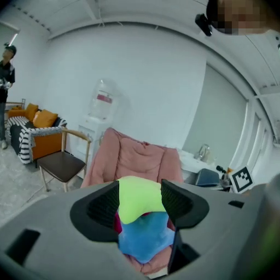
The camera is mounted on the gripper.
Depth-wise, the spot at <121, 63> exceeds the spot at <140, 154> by 314 millimeters.
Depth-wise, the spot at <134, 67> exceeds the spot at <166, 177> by 337 millimeters.
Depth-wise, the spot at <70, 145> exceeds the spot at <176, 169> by 563 millimeters.
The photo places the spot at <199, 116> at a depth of 1063 millimeters.
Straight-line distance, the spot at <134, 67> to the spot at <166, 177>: 1376 millimeters.
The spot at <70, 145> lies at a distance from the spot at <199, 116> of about 2101 millimeters.
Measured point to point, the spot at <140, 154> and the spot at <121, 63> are 1265 millimeters apart.
